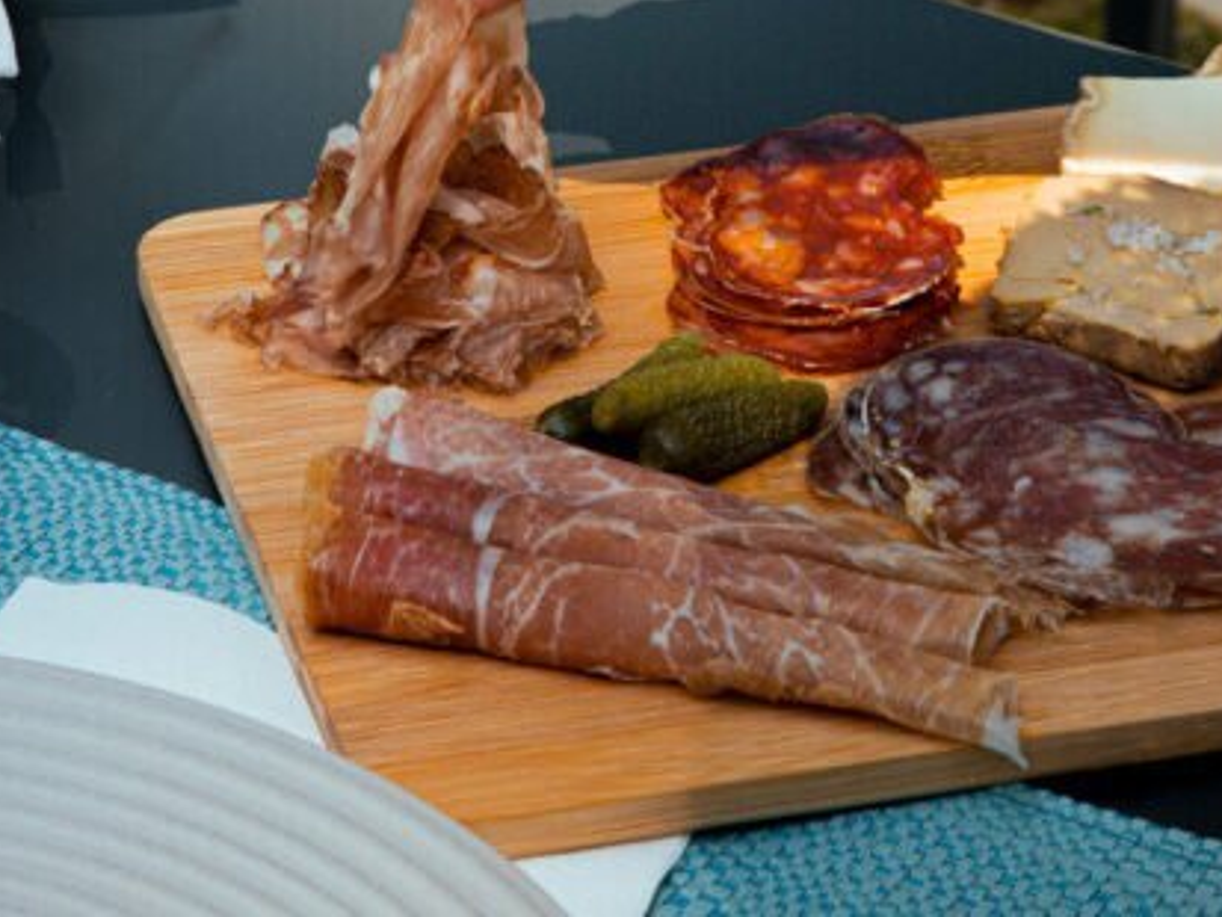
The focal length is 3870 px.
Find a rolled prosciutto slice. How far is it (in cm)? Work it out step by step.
Location: (631, 628)
Opposite edges: (306, 557), (1016, 717)
Size in pixels = √((1016 - 306)² + (717 - 557)²) = 728 px
Physical size ≈ 13.4 cm
Depth = focal length × physical size / size in pixels = 3870 × 13.4 / 728 = 71.2 cm
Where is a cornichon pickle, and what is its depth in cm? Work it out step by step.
Location: (732, 430)
Opposite edges: (640, 457), (826, 400)
Size in pixels = √((826 - 640)² + (457 - 400)²) = 195 px
Physical size ≈ 3.9 cm
Depth = focal length × physical size / size in pixels = 3870 × 3.9 / 195 = 77.4 cm
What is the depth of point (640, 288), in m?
0.85
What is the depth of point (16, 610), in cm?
71.9
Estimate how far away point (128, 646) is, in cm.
71.5
